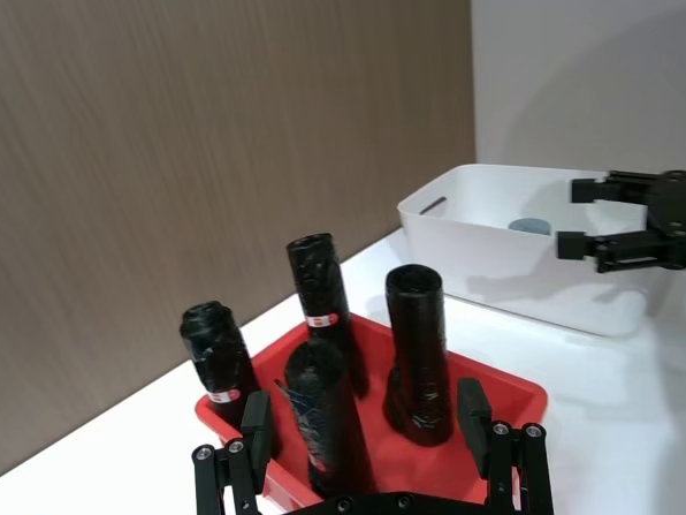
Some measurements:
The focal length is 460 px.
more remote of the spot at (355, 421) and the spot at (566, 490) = The spot at (566, 490).
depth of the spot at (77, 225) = 17.7 inches.
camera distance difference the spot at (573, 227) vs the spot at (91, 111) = 7.4 inches.
